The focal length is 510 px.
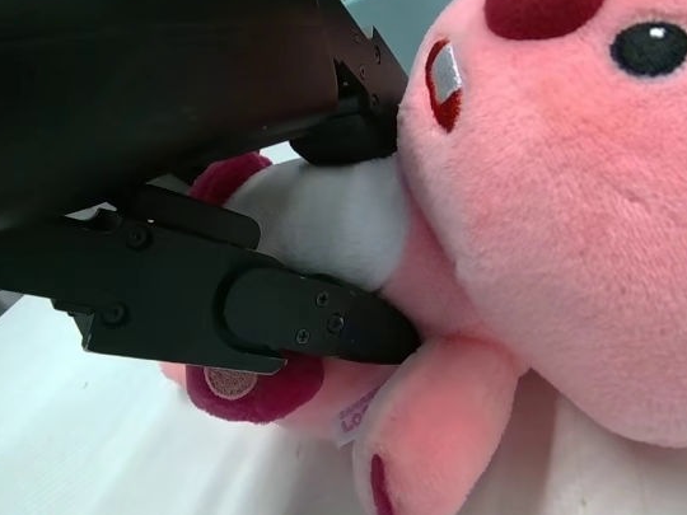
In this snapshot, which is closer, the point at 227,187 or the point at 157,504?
the point at 227,187

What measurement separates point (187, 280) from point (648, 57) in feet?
0.278

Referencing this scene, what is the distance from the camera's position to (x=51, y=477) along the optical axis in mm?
223

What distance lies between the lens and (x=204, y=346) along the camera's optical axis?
0.093 metres

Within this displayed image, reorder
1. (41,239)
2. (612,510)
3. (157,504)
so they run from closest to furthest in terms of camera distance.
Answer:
(41,239) < (612,510) < (157,504)

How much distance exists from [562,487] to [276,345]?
78 millimetres

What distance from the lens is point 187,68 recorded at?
6.7 centimetres

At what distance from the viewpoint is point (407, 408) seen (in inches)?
4.07

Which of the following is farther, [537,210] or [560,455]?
[560,455]

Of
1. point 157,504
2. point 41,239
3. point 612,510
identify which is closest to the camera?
point 41,239

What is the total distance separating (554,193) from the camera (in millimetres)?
83

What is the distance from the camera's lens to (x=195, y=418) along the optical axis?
21.1 cm

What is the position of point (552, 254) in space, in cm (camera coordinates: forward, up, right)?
(8.5, 0.0, 3.5)

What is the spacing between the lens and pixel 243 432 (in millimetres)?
191

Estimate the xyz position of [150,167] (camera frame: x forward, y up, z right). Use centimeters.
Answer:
(6.8, 1.2, -2.6)

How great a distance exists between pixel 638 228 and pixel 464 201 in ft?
0.095

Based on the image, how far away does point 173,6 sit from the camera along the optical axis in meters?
0.065

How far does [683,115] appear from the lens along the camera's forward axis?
7.5cm

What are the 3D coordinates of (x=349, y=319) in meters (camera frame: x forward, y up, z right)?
(0.111, -0.014, 0.001)

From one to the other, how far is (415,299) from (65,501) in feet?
0.590

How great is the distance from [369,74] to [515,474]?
10.6cm

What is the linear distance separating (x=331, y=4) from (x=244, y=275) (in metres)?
0.062

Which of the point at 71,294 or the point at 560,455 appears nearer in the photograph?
the point at 71,294
